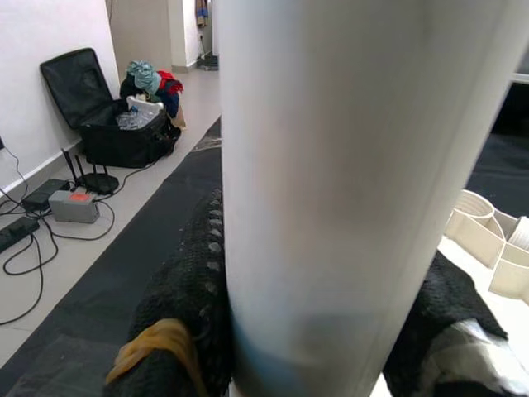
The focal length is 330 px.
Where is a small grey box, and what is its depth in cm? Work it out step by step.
Location: (74, 206)
Edge pixels: (50, 206), (97, 206)
Size in the image = 97 - 50 = 47 px
Actual size ~ 16.4 cm
Depth = focal length * actual size / size in the image = 330 * 16.4 / 47 = 115.1 cm
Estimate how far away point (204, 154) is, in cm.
43.2
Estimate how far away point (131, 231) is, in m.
0.304
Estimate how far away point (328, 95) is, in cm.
4.6
